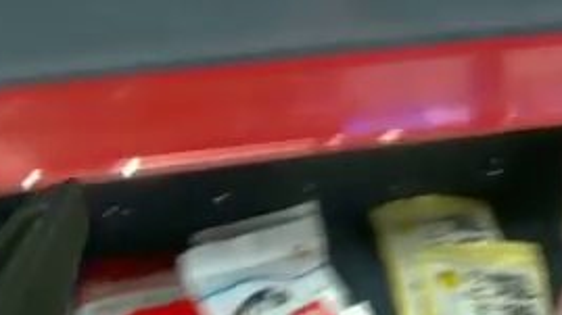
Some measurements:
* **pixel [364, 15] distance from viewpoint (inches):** 12.5
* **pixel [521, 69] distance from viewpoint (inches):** 12.1
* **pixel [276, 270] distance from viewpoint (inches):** 26.0
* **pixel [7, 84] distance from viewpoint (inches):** 11.3
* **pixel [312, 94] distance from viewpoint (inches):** 11.7
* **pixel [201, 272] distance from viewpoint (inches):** 25.7
